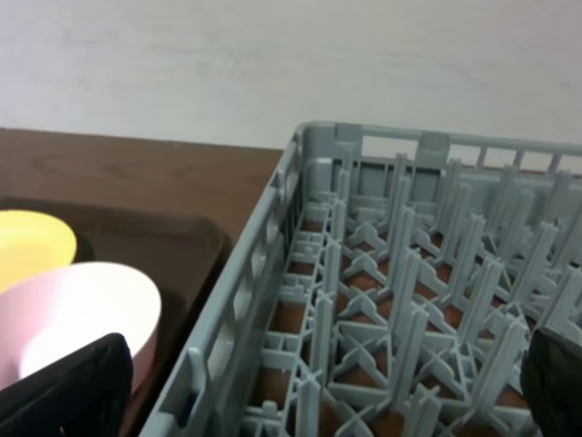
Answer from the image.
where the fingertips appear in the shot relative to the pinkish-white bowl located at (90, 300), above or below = Below
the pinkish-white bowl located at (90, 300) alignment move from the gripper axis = Left: 17.4 centimeters and down: 10.7 centimeters
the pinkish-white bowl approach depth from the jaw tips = 17.3 centimeters
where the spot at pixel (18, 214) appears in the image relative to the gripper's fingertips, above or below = Above
